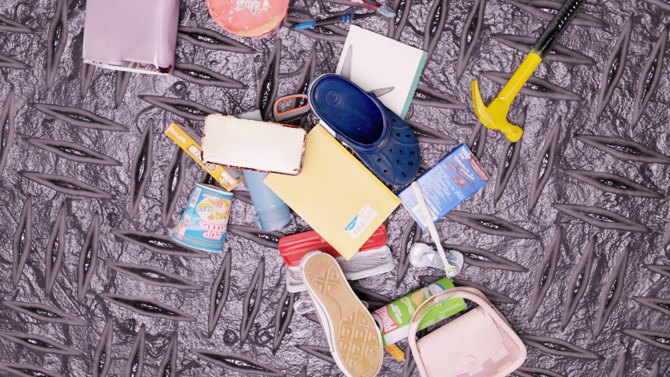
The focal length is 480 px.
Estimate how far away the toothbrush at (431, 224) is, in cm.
87.8
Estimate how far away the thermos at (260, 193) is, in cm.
87.8
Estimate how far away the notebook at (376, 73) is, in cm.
87.9
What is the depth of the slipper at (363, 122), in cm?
82.5
